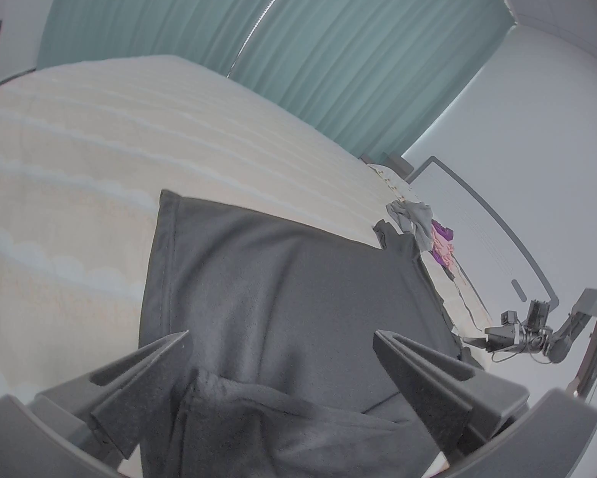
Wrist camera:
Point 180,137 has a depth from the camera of 23 centimetres.
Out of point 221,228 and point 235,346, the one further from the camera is point 221,228.
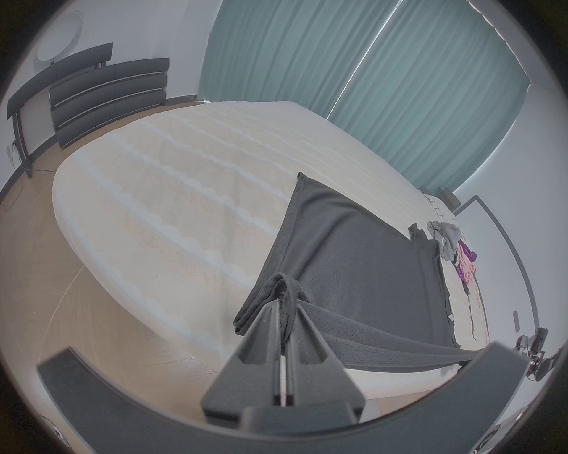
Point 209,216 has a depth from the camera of 18 centimetres.
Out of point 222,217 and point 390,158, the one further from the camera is point 390,158.
